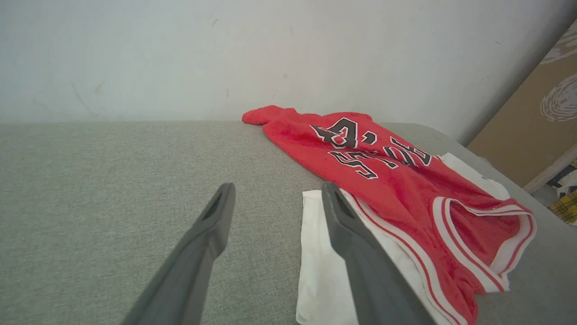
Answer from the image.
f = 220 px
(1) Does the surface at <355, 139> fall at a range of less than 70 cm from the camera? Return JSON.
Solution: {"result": true}
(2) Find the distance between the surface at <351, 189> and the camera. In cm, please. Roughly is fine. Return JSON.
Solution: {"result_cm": 25}
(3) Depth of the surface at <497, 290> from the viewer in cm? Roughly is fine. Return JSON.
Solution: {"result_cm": 18}
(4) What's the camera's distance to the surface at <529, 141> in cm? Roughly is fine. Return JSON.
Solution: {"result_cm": 73}
